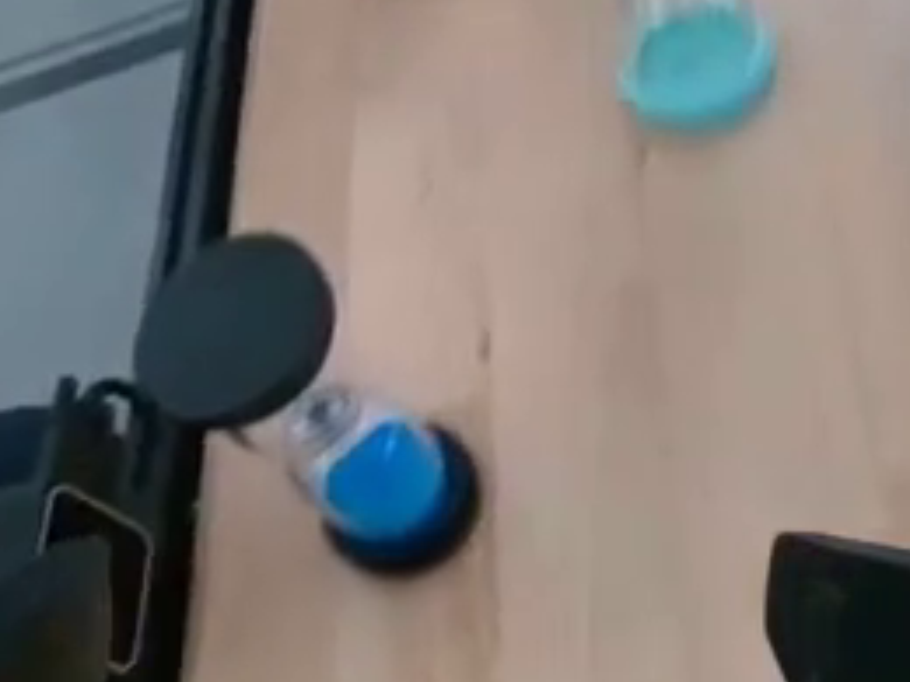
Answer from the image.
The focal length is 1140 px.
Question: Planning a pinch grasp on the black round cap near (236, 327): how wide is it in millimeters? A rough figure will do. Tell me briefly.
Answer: Somewhere near 45 mm.

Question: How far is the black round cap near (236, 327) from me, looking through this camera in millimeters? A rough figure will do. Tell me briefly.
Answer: It's roughly 244 mm from the lens.

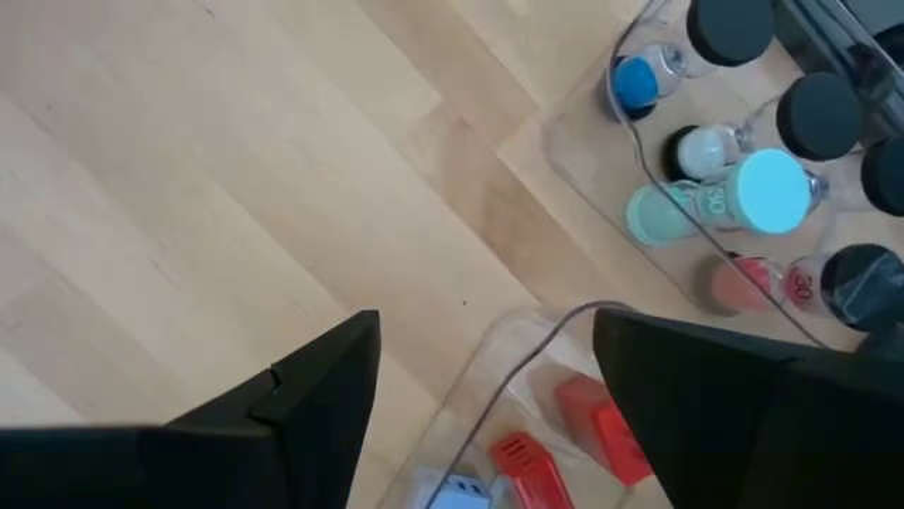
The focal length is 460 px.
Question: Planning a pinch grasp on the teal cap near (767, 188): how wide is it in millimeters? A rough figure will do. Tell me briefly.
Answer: Somewhere near 45 mm.

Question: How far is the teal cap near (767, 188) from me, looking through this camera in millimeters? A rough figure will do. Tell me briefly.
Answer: It's roughly 232 mm from the lens.

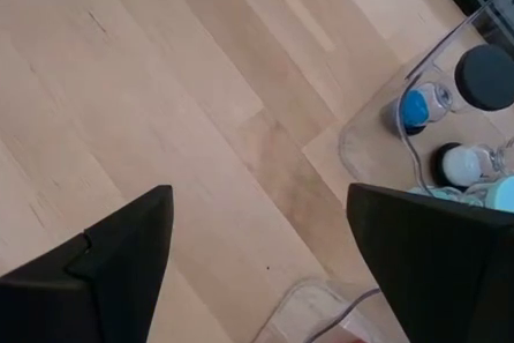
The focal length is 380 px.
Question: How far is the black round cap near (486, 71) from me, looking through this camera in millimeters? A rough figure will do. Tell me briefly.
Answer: It's roughly 255 mm from the lens.

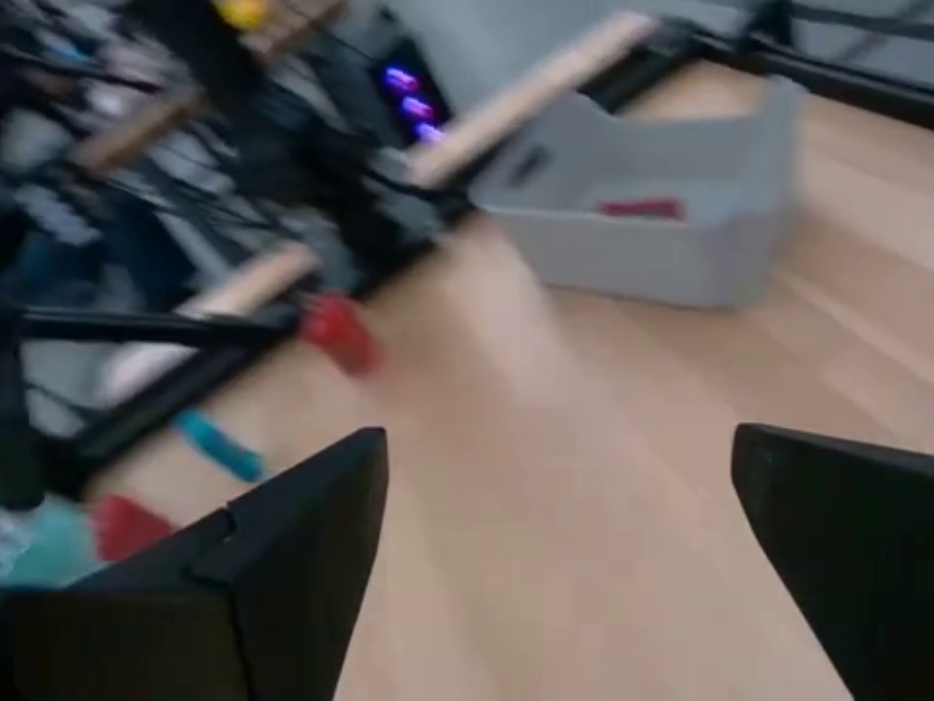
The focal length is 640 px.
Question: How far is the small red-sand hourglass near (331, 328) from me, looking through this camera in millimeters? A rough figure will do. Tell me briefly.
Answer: It's roughly 492 mm from the lens.

